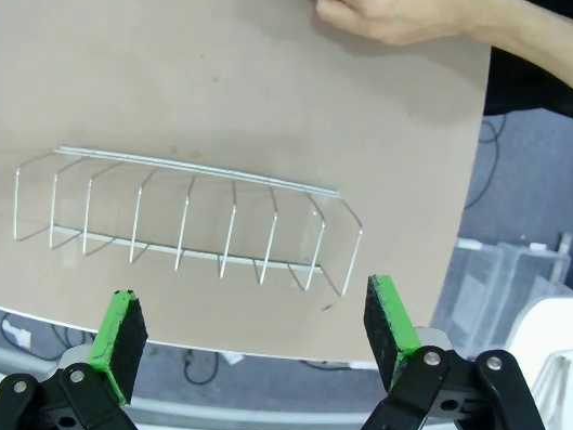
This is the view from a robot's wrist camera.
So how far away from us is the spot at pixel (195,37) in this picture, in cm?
35.8 centimeters.
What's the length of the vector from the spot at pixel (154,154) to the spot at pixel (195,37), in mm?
126 millimeters.
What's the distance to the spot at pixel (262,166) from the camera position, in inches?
15.7 inches.
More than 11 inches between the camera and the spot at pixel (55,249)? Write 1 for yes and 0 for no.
1
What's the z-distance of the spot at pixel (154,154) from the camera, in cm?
37.9 centimeters.
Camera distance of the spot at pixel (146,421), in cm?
139.7 centimeters.
